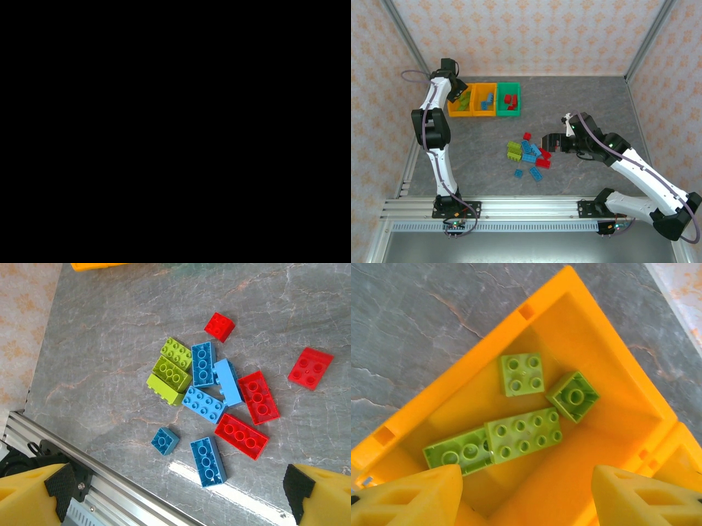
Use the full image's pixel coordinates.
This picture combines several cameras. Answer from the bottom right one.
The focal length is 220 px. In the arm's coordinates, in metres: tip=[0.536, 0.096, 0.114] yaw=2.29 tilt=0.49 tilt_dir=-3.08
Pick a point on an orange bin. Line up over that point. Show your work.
Orange bin: at (450, 379)
Where the gripper would land: (497, 435)
Gap right in the image ≈ -0.030 m
Gap up in the image ≈ 0.043 m
Image right, in the arm's axes = (cos(yaw), sin(yaw)) = (cos(2.29), sin(2.29)) = (-0.659, 0.752)
Image up, in the arm's axes = (-sin(yaw), cos(yaw)) = (-0.752, -0.659)
Move = gap right · image right + gap up · image up = -0.030 · (-0.659, 0.752) + 0.043 · (-0.752, -0.659) = (-0.013, -0.051) m
Goal = tip + move = (0.536, 0.096) + (-0.013, -0.051) = (0.523, 0.045) m
Length of the move = √((-0.013)² + (-0.051)²) = 0.053 m
Lined up before moving (within 0.02 m)? 0.053 ≥ 0.02, so no
